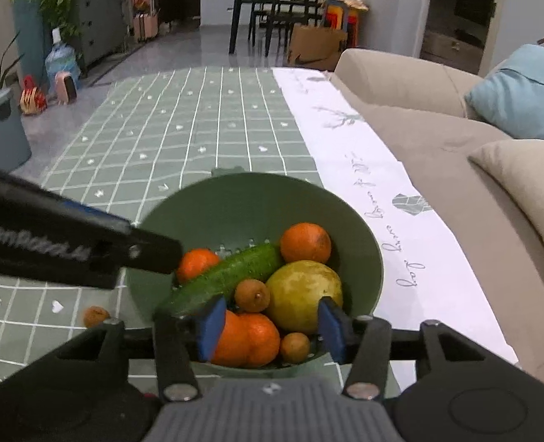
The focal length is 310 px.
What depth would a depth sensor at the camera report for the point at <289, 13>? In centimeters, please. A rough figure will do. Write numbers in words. two hundred sixty-nine centimetres
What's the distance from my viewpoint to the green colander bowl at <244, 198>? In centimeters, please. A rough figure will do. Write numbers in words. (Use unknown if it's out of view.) thirty-one centimetres
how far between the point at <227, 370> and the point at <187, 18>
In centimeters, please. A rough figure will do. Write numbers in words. five hundred eighty-one centimetres
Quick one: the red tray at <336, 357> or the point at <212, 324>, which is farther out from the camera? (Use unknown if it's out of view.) unknown
